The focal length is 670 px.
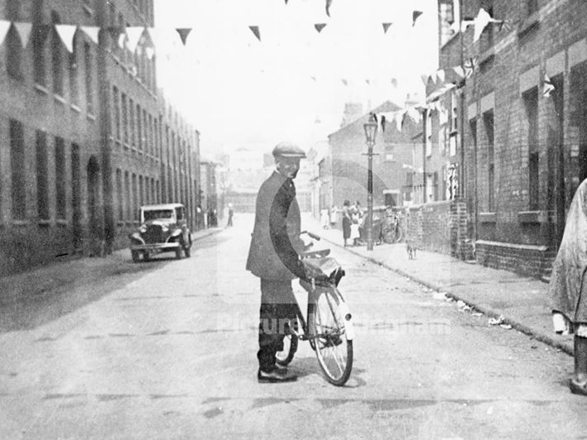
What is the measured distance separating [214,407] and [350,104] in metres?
59.7

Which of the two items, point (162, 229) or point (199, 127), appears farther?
point (199, 127)

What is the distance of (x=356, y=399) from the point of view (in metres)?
4.87

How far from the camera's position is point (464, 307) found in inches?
380

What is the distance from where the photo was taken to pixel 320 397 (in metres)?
4.95

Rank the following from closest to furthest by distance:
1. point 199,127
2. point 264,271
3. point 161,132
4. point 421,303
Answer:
1. point 264,271
2. point 421,303
3. point 161,132
4. point 199,127

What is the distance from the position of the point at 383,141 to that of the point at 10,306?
40.1 m

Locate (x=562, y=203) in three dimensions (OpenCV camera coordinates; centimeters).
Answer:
(484, -31, 1177)

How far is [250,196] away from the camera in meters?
71.9

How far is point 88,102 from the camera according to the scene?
982 inches

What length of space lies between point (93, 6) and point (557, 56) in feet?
65.7

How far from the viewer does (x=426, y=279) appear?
12.9 meters

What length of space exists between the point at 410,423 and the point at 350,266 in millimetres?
12948

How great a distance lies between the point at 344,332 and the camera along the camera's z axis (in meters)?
5.15

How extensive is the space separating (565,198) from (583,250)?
283 inches

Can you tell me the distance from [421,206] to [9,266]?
1220cm

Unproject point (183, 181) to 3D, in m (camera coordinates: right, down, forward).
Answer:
(-7.80, -2.73, 48.16)

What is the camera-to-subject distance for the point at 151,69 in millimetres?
37194

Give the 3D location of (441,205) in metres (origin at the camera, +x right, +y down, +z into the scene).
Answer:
(4.27, -0.42, 19.02)

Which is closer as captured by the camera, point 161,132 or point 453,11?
point 453,11

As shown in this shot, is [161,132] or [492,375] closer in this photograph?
[492,375]

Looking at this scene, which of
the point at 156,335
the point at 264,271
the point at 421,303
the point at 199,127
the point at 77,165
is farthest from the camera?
the point at 199,127

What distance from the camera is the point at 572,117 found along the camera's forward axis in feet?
37.3
